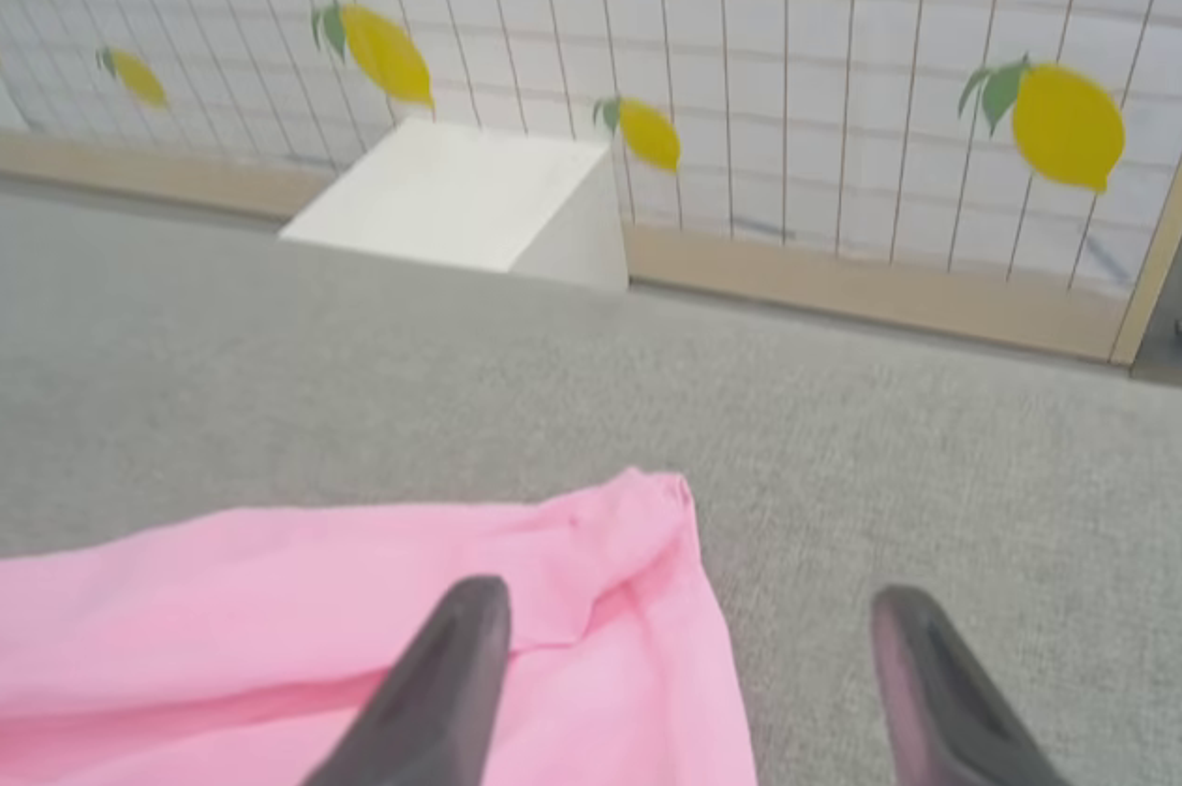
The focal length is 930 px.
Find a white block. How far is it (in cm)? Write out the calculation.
Pixel: (471, 197)
Edges: (339, 177), (619, 219)
Apparent size = sqrt((619 - 339)^2 + (219 - 177)^2) = 283 px
True size ≈ 25.0 cm
Depth = focal length * true size / apparent size = 930 * 25.0 / 283 = 82.2 cm
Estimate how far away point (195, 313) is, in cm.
32.8
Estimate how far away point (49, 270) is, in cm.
35.9
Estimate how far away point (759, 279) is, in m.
0.858
